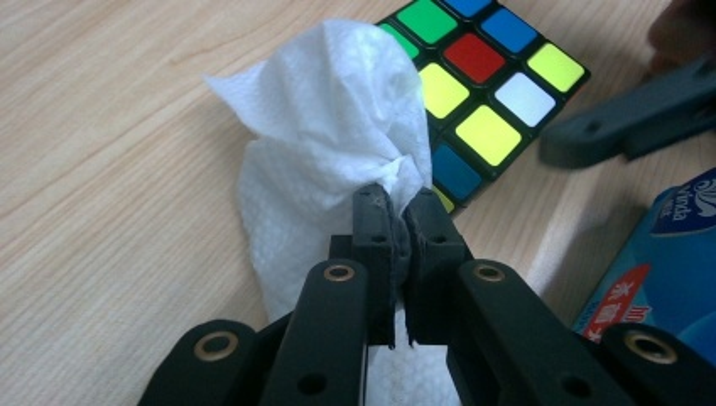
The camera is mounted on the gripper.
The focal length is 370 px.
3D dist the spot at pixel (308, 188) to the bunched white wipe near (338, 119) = 2.1 centimetres
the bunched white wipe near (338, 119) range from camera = 8.8 centimetres
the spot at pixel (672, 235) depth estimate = 11.8 centimetres
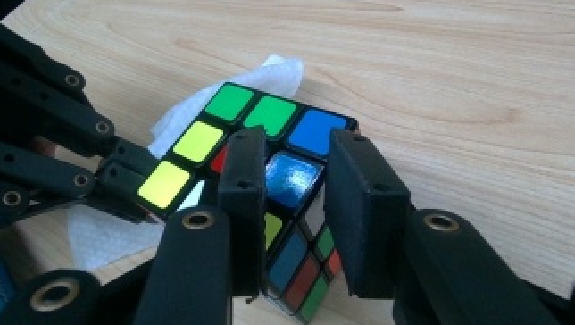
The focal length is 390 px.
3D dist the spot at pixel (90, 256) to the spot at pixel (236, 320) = 8.6 centimetres
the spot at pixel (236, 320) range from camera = 15.2 centimetres
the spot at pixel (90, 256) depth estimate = 18.6 centimetres
